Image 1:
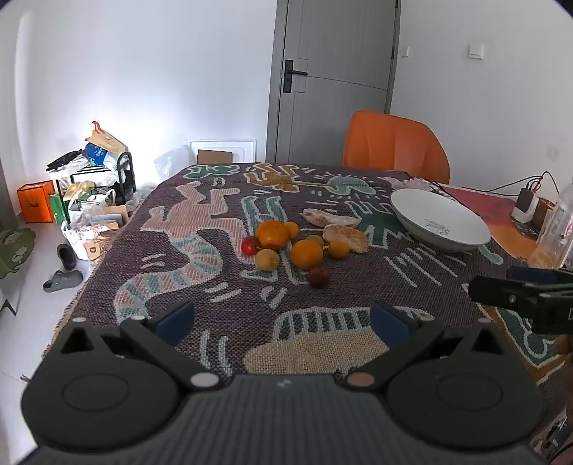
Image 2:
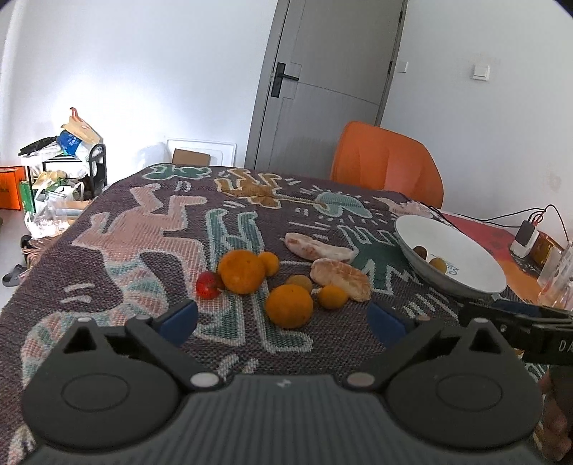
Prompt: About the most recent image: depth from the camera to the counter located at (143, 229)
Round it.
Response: 0.3 m from the camera.

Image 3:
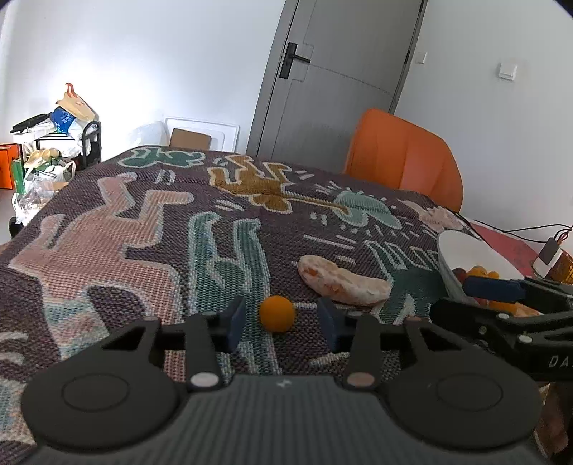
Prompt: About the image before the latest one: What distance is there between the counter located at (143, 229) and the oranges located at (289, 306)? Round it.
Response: I'd say 0.2 m.

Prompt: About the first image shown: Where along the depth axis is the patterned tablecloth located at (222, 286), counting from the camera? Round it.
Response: Maybe 0.3 m.

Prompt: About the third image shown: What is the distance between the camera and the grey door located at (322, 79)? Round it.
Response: Its depth is about 1.4 m.

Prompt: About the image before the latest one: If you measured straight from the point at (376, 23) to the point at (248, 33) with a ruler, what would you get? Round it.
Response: Looks like 0.9 m.

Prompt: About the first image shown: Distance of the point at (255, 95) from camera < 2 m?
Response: yep

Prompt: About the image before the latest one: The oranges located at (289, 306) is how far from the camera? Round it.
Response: Looks like 0.2 m.

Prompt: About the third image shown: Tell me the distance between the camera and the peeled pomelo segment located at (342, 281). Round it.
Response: It's roughly 0.2 m from the lens.

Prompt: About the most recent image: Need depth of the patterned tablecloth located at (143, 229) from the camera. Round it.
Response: 0.2 m from the camera.

